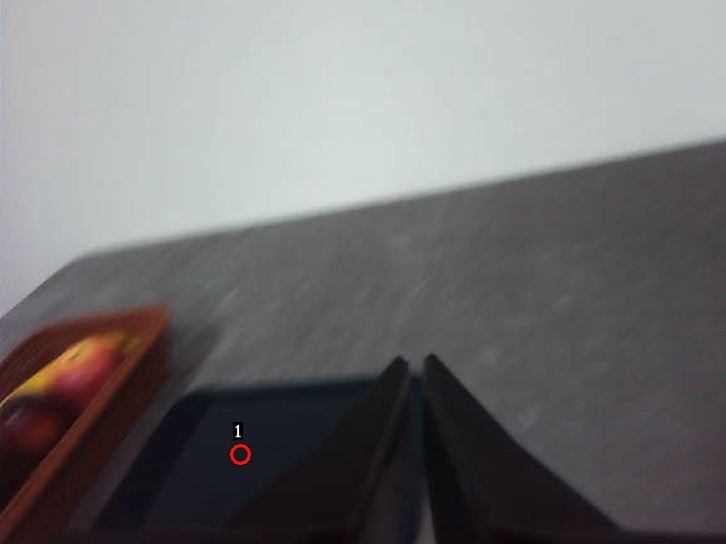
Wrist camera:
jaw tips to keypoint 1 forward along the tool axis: 272mm
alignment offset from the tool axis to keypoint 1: left 143mm; down 265mm
